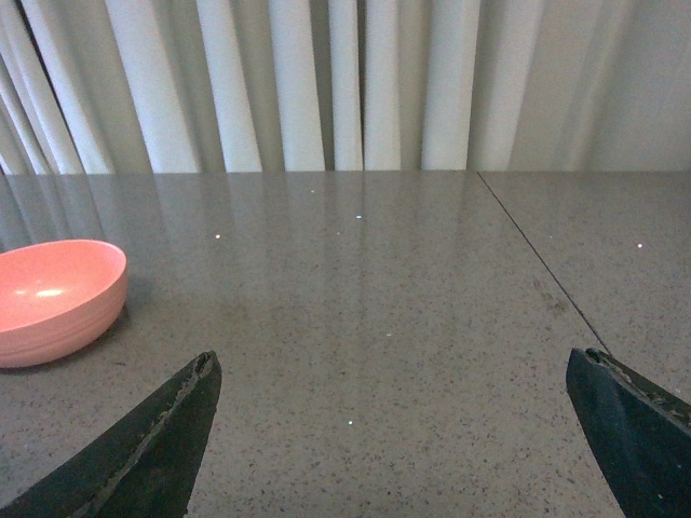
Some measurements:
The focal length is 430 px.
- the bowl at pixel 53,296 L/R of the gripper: left
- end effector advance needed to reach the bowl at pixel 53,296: 241 mm
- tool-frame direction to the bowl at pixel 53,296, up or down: down
